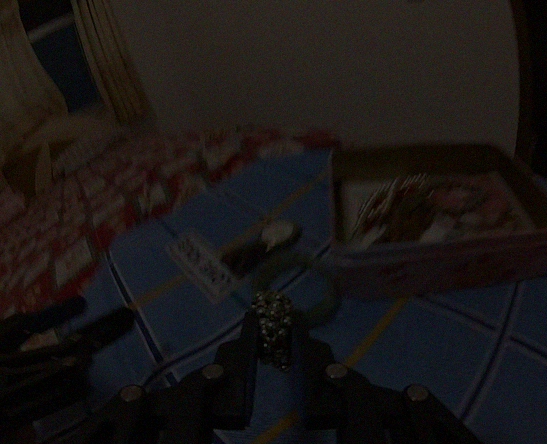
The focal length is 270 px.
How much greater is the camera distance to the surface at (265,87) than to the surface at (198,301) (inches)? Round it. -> ~55in
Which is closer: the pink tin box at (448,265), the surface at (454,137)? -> the pink tin box at (448,265)
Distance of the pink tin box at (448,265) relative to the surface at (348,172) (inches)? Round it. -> ~7in
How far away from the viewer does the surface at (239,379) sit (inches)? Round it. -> ~3in
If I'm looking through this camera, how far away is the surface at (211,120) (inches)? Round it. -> ~86in
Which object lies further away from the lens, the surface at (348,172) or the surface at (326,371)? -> the surface at (348,172)
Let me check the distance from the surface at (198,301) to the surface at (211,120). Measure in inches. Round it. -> ~89in
